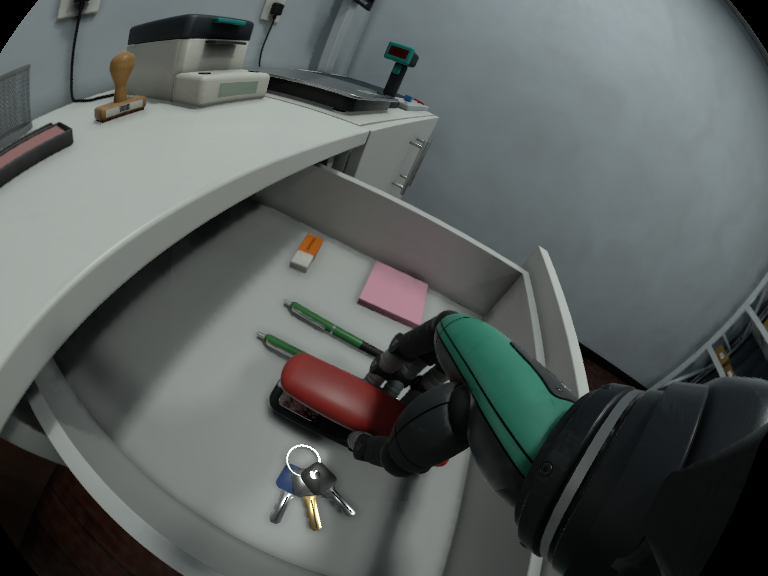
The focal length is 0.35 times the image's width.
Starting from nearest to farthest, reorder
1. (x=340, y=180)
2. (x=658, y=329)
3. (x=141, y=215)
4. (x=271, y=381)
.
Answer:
(x=141, y=215) < (x=271, y=381) < (x=340, y=180) < (x=658, y=329)

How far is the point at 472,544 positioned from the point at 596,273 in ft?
5.412

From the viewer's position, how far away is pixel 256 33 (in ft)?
1.510

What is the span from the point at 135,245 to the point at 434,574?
0.295 meters

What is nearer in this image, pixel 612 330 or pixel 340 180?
pixel 340 180

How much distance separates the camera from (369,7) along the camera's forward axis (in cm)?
62.3

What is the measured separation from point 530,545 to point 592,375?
2149 mm

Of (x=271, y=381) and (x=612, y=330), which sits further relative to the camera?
(x=612, y=330)

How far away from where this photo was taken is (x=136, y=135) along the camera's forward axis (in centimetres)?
13.4

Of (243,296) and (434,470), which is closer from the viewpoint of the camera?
(434,470)

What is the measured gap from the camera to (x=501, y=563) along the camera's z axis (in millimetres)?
98

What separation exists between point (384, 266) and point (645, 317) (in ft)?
6.707

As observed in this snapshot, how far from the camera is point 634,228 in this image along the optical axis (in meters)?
1.013

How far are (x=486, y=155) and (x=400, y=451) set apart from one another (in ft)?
4.357

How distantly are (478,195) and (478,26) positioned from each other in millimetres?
856

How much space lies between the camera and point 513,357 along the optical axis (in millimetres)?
91

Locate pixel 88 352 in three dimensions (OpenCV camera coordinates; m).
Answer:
(-0.270, 0.059, 0.136)

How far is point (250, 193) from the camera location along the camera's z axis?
159 mm

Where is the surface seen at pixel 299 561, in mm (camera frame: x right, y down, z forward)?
(-59, 192, 114)

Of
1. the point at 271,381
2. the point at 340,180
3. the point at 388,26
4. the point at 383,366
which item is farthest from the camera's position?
the point at 388,26

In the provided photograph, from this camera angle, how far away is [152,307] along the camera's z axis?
19.8 cm

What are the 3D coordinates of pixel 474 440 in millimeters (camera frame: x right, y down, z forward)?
(29, 49, 74)

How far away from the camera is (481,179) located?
1.201 metres
